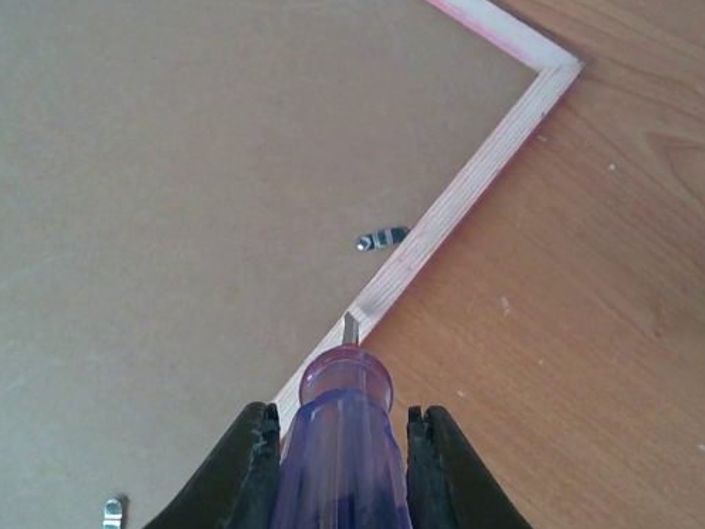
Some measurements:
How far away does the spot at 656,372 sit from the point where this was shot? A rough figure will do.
Estimated at 253 millimeters.
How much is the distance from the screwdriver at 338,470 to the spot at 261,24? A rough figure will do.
Straight line: 263 millimeters.
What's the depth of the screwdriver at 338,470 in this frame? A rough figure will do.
Roughly 83 millimeters.
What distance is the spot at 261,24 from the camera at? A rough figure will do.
Its depth is about 288 millimeters.
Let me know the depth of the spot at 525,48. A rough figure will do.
Estimated at 275 millimeters.
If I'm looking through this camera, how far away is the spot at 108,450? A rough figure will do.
Somewhere near 257 millimeters.
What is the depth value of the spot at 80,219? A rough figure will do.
It's 277 millimeters away.
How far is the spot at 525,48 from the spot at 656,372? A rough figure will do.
About 165 millimeters apart.
